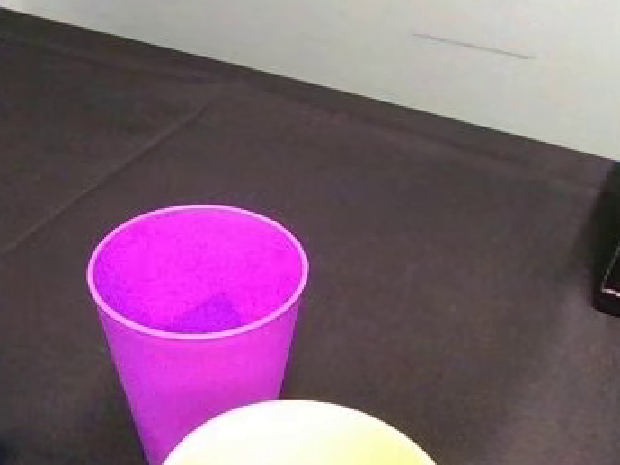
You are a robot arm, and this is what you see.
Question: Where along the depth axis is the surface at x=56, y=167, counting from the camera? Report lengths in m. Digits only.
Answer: 0.405

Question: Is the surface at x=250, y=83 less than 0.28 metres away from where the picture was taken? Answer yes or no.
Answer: no

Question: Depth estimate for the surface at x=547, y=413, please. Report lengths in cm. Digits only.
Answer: 27.6

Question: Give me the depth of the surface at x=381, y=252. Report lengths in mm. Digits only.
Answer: 356

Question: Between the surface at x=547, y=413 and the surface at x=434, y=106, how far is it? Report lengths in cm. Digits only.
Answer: 53.6

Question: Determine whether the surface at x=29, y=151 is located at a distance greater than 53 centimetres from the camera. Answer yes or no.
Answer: no

